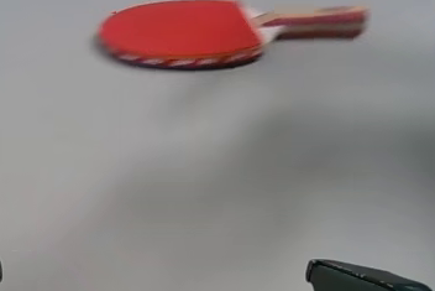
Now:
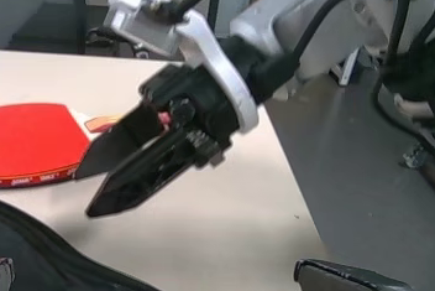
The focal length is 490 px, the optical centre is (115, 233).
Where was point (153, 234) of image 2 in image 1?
[310, 117]
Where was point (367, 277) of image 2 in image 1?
on the gripper
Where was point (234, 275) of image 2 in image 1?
[394, 161]
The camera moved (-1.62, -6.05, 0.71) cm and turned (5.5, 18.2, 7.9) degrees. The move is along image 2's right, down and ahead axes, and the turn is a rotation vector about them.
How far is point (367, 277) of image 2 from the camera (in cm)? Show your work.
Match in image 1: it moves with the camera, so can't triangulate
Estimated depth ≈ 8.2 cm
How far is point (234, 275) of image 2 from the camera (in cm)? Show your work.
Match in image 1: (394, 161)
Lens distortion: small
Corrected for the turn = (394, 161) rotated by (-5.5, -18.2, -7.9) degrees = (205, 191)
Shift in y = 191 − 275 = -84 px
Pixels from centre = 191 − 233 = -42 px
Depth = (focal length × move down − pixels from centre × move ahead) ÷ shift = (490 × (-6.05) − (-42) × 0.71) ÷ (-84) = (-2964.5 − (-29.82)) ÷ (-84) = -2934.68 ÷ (-84) = 34.9 cm
